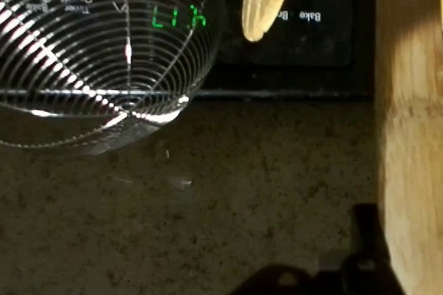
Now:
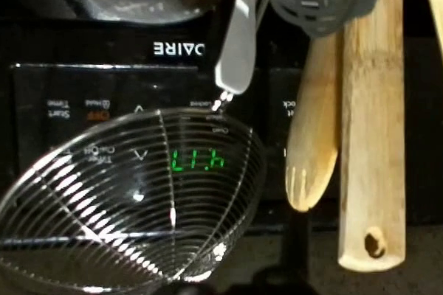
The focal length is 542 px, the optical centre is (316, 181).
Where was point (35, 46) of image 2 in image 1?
out of view
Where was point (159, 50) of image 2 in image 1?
out of view
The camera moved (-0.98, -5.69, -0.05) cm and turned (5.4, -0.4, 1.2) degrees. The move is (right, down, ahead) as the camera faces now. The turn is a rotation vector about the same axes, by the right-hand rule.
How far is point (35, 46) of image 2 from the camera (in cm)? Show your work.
In image 1: out of view, so can't triangulate
Depth by eye ≈ 33.0 cm
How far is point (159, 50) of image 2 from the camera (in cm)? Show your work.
In image 1: out of view, so can't triangulate
Depth by eye ≈ 34.9 cm
